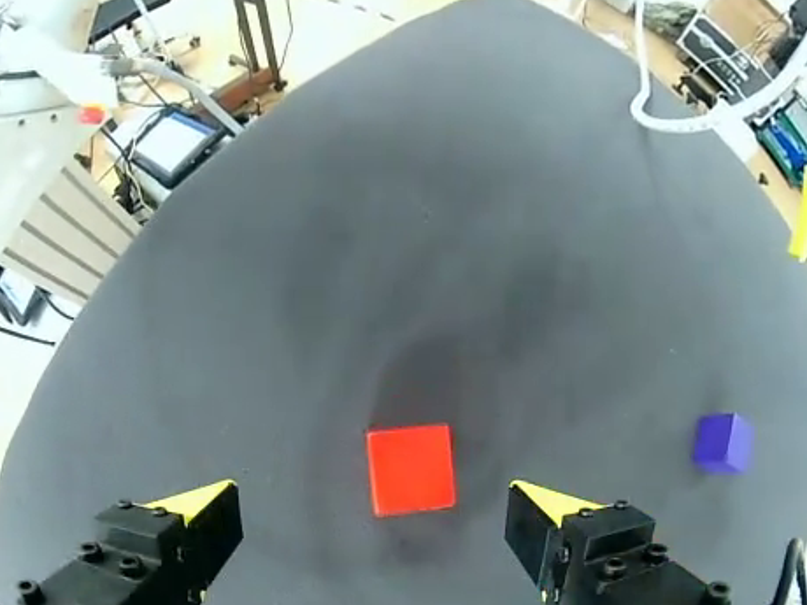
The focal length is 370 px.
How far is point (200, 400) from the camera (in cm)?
15.4
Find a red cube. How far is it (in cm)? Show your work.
Position in the image: (411, 469)
Edges: (370, 473), (454, 467)
Apparent size = √((454 - 370)² + (473 - 467)²) = 84 px
True size ≈ 3.0 cm
Depth = focal length · true size / apparent size = 370 · 3.0 / 84 = 13.2 cm
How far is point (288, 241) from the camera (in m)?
0.17
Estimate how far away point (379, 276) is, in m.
0.17
